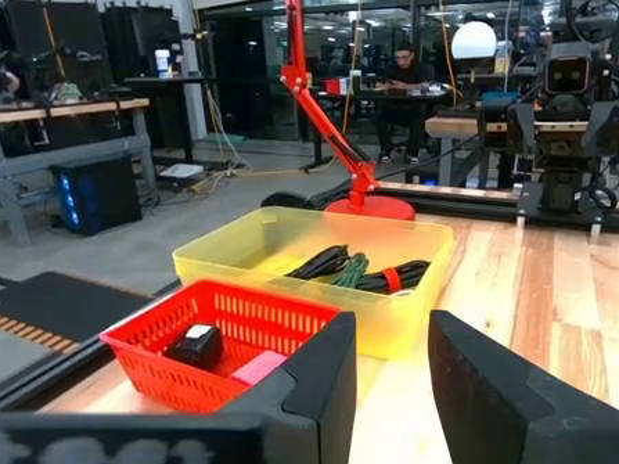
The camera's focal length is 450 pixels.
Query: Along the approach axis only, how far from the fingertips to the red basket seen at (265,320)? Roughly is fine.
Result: about 25 cm
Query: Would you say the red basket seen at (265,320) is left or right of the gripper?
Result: left
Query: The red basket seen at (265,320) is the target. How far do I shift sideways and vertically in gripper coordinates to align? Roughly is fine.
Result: left: 9 cm / down: 13 cm
